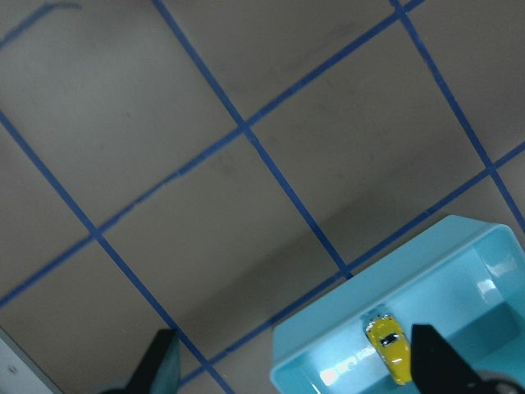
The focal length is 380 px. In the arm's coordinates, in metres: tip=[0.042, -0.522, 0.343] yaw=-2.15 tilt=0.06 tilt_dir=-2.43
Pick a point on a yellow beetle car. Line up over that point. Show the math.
Yellow beetle car: at (383, 332)
Spot straight below the gripper: (259, 207)
Gap right in the picture ~ 0.165 m
Gap up in the picture ~ -0.173 m
Picture right, in the arm's axes = (cos(yaw), sin(yaw)) = (cos(-2.15), sin(-2.15)) = (-0.547, -0.837)
Picture up, in the arm's axes = (-sin(yaw), cos(yaw)) = (0.837, -0.547)
Move = gap right * picture right + gap up * picture up = 0.165 * (-0.547, -0.837) + (-0.173) * (0.837, -0.547) = (-0.235, -0.043) m
New position = tip + move = (0.042, -0.522) + (-0.235, -0.043) = (-0.193, -0.565) m
Distance to move = sqrt((-0.235)**2 + (-0.043)**2) = 0.239 m
Lined up before moving (within 0.02 m)? 0.239 >= 0.02, so no
